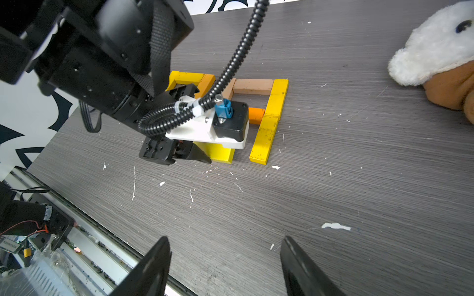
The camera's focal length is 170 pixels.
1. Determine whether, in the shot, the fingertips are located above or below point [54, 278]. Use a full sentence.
The fingertips appear above point [54, 278] in the shot.
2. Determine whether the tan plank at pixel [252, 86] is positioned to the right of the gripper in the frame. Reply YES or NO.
YES
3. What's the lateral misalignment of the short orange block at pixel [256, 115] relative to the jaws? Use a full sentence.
The horizontal offset in the image from the tool tip to the short orange block at pixel [256, 115] is 4.9 cm right.
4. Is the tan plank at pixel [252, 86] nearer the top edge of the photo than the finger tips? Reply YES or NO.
YES.
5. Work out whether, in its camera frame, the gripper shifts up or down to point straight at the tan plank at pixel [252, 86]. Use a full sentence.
To face the tan plank at pixel [252, 86] head-on, the arm should shift in its camera frame up.
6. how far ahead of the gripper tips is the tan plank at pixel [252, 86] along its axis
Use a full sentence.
Looking down the gripper's axis, the fingertips are behind the tan plank at pixel [252, 86] by 31.1 cm.
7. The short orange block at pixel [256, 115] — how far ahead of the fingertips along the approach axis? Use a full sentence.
The remaining forward travel before the fingers are even with the short orange block at pixel [256, 115] is 25.3 cm.
